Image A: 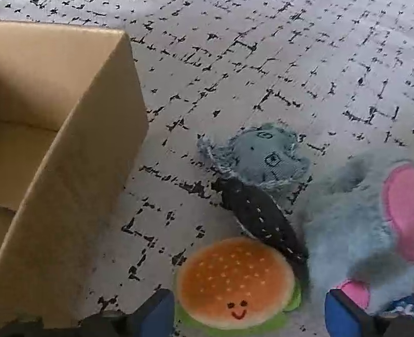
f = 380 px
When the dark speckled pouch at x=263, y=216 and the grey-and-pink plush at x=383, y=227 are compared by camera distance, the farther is the dark speckled pouch.
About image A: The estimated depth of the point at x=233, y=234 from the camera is 8.9 inches.
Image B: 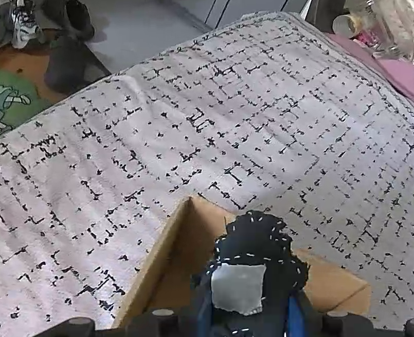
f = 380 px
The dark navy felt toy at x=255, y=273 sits 5.2 inches from the camera.
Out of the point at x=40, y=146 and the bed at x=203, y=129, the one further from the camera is the bed at x=203, y=129.
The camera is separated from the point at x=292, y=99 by 21.5 inches.
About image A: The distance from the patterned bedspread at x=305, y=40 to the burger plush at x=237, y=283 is 10.5 inches.
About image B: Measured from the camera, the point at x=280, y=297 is 5.1 inches away.
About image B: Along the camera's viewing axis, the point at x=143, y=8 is 58.2 inches out.
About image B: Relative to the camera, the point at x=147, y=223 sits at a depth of 13.9 inches.
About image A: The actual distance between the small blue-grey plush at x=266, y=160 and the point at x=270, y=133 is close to 1.1 inches.
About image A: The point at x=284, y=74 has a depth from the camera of 12.4 inches.
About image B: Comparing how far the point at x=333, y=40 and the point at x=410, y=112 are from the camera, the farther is the point at x=333, y=40.
